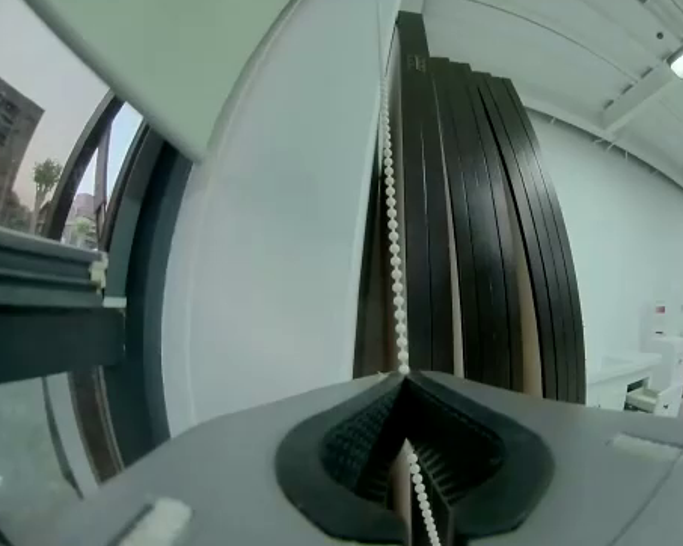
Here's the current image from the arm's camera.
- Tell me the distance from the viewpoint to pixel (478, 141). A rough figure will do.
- 403 mm.
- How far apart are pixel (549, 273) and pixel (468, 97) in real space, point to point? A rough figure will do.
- 479 mm.
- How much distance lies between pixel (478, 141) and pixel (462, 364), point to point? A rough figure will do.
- 486 mm.
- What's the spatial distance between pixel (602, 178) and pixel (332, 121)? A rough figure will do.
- 2388 mm.
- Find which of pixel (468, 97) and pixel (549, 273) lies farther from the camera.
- Pixel (468, 97).
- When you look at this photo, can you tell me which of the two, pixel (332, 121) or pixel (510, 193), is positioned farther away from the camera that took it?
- Pixel (510, 193).
